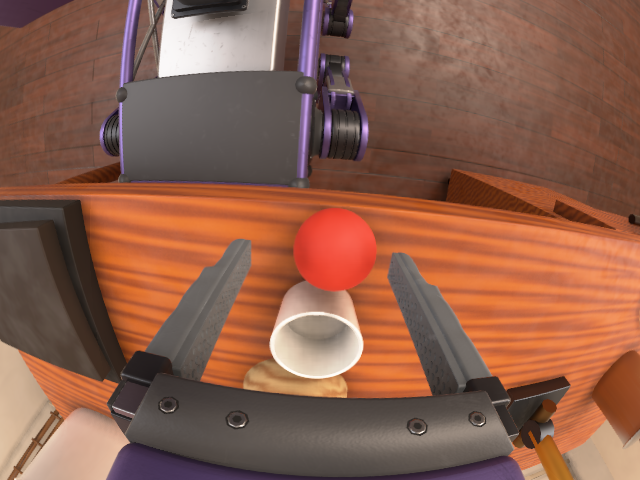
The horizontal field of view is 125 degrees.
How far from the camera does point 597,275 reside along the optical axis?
9.80 inches

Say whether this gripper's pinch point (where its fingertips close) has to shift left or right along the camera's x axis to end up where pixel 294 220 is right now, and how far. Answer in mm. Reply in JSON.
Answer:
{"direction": "left", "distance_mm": 20}

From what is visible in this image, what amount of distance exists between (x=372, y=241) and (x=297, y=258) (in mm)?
48

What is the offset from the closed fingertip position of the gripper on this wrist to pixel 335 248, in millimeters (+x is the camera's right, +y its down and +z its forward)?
(8, -6, 1)

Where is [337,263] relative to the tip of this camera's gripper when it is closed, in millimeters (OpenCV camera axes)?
(10, 3, 2)

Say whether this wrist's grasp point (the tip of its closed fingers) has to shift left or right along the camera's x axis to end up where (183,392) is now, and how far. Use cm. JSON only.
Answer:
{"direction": "left", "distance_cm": 3.0}

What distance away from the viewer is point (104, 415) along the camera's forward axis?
365 millimetres

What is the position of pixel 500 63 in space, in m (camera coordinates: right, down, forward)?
(0.655, -0.641, 0.787)

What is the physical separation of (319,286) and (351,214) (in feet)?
0.164

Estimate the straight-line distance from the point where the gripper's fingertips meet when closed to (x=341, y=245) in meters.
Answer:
0.014

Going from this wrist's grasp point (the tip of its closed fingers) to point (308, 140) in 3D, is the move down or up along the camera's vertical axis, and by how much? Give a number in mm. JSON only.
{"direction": "up", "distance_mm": 154}

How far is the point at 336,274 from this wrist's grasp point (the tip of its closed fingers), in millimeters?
14

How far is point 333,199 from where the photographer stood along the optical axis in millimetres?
235

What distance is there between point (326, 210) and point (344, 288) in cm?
5.1

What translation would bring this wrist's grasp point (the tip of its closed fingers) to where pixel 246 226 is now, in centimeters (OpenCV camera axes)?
(-5.9, -2.2, 6.0)

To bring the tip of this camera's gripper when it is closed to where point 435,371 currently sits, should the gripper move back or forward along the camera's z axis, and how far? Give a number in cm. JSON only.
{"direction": "back", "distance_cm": 7.9}

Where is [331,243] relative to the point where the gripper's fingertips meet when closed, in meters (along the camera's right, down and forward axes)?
(0.006, -0.009, 0.002)

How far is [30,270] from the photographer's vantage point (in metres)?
0.190

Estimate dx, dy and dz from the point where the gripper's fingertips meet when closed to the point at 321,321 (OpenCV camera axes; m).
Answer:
(0.001, 0.061, 0.084)

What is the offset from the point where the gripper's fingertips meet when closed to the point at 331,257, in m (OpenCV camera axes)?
(0.006, -0.001, 0.001)
